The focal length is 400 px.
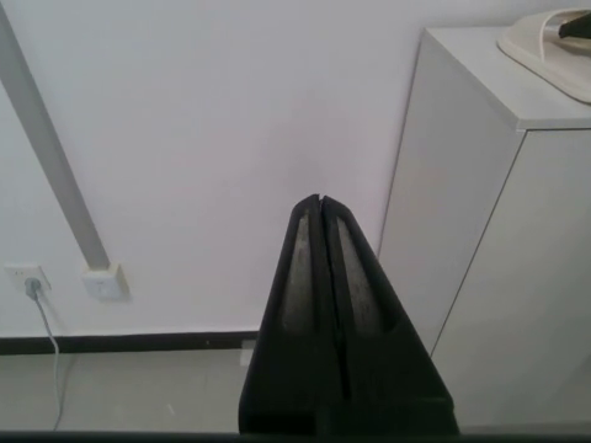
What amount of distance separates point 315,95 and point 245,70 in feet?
0.319

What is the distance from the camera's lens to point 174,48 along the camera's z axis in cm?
48.9

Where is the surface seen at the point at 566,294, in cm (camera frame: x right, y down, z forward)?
(29.9, 8.1, 44.3)

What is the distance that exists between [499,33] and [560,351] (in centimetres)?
40.4

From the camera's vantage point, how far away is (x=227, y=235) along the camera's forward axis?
26.61 inches

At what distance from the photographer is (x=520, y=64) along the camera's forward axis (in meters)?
0.382

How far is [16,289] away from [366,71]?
71.6 centimetres

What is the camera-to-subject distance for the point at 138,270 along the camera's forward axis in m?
0.714

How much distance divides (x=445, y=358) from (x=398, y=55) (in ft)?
1.286

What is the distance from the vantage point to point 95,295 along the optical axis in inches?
28.39

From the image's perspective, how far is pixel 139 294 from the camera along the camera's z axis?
75.4cm

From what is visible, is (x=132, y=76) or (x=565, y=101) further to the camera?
(x=132, y=76)

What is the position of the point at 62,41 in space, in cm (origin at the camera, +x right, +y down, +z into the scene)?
(-28.0, -21.7, 47.4)

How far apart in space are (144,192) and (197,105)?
6.65 inches

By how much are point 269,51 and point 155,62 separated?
5.58 inches

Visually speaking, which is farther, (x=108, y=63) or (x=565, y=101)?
(x=108, y=63)

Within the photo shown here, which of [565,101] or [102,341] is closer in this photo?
[565,101]

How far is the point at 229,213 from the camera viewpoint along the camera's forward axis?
64.8 cm

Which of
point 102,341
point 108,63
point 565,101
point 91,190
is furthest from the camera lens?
point 102,341

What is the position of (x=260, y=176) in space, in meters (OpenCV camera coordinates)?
(-0.054, -0.068, 0.610)

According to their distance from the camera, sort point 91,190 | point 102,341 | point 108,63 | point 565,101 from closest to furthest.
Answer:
point 565,101
point 108,63
point 91,190
point 102,341

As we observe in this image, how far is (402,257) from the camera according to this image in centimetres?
59.4

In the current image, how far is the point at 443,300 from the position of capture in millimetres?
452
